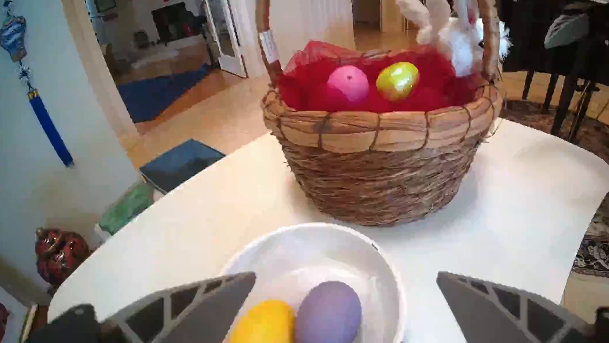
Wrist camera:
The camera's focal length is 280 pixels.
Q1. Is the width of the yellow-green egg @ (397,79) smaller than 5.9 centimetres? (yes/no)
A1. yes

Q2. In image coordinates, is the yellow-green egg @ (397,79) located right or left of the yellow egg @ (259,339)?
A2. right

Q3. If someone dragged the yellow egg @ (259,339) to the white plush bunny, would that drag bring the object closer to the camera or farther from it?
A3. farther

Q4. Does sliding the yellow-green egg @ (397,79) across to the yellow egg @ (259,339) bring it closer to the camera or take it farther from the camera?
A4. closer

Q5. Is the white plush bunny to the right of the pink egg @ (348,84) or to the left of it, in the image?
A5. right

